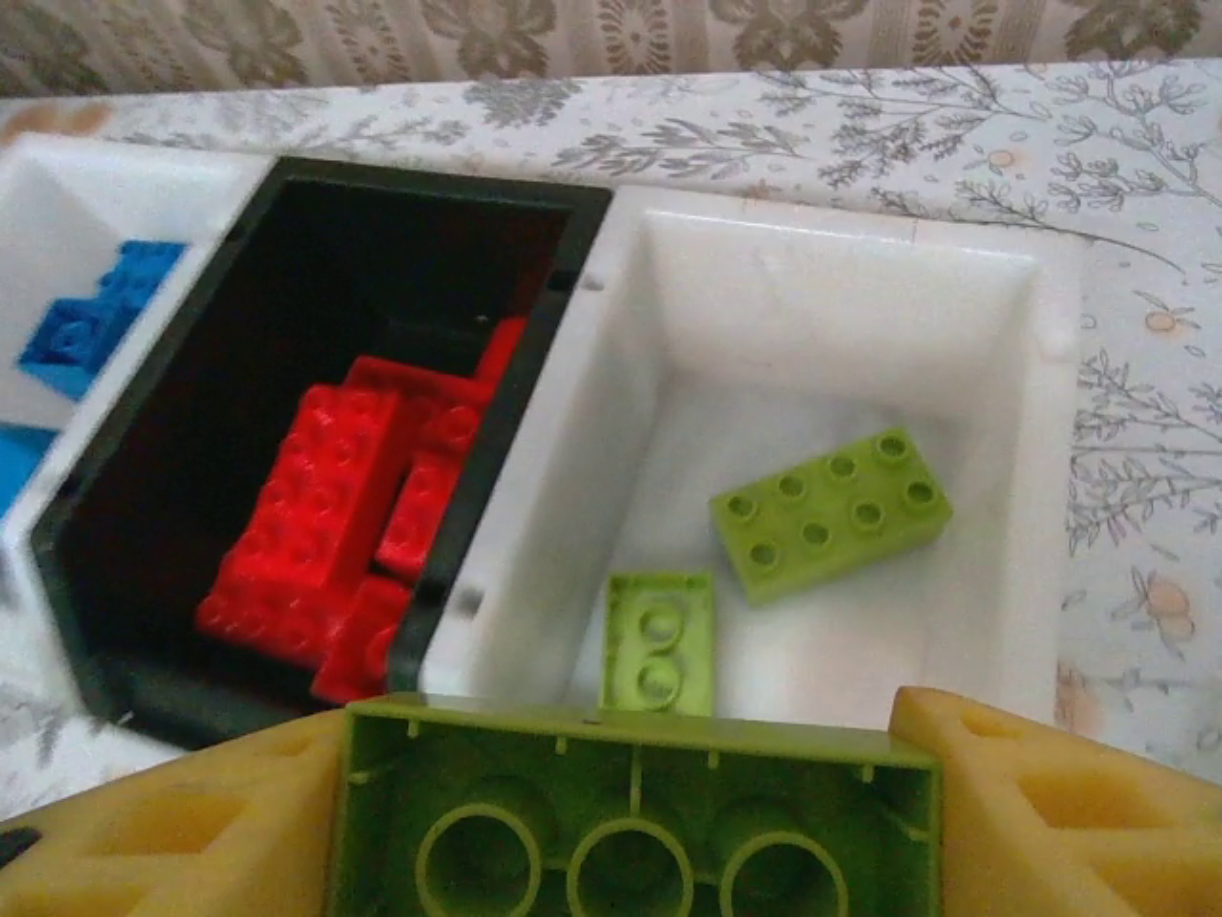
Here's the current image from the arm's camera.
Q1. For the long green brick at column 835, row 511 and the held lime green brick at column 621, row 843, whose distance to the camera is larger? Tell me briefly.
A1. It's the long green brick.

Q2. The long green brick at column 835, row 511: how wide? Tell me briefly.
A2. It measures about 1.4 inches.

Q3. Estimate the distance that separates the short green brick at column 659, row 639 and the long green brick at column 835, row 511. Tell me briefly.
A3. I'd say 2.5 inches.

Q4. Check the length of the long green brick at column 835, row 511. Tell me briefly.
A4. Somewhere around 2.5 inches.

